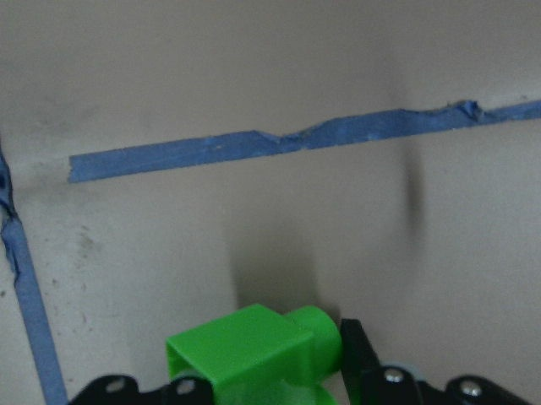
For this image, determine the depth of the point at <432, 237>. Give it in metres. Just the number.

0.154

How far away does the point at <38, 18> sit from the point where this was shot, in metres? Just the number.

0.141

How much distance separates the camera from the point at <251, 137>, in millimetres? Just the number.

147

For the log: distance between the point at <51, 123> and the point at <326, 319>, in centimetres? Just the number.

12.5

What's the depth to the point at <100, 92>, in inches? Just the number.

5.7

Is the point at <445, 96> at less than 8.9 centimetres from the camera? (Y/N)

N

